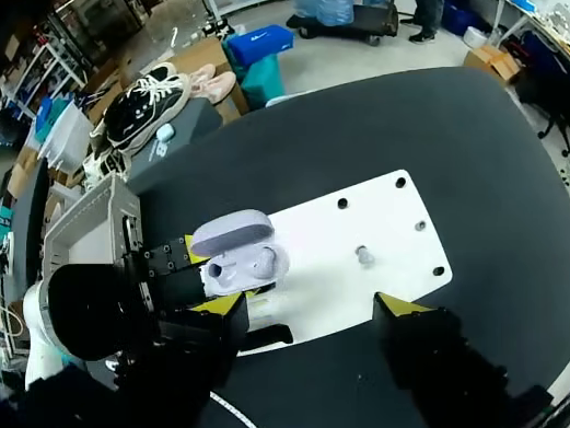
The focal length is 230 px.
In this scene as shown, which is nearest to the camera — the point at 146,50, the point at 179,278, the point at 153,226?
the point at 179,278

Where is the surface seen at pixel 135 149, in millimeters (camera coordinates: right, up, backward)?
(-445, 183, -555)

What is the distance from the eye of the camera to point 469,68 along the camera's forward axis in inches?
12.40

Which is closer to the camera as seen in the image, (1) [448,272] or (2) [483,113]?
(1) [448,272]

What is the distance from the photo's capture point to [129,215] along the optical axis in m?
0.315

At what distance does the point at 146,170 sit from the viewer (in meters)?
0.381

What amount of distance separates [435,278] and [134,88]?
2.771ft

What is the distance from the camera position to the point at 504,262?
0.207 metres

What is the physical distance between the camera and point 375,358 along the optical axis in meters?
0.219

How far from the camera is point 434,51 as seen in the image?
4.204 feet

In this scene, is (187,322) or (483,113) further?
(483,113)

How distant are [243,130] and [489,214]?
0.400 meters

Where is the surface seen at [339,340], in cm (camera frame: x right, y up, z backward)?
(6.0, -14.9, -23.4)

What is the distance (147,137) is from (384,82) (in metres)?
0.618

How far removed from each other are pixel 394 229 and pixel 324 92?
0.253 metres

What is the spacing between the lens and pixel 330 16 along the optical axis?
121.5 cm

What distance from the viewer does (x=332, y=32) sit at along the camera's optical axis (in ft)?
4.909

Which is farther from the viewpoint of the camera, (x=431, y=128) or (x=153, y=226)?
(x=153, y=226)

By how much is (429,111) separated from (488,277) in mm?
277

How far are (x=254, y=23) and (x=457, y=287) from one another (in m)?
2.708

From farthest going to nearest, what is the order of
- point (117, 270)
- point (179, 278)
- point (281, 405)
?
point (179, 278), point (281, 405), point (117, 270)

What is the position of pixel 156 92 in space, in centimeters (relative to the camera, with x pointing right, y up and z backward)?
(-37.3, 33.6, -51.5)

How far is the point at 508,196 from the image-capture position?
229 mm
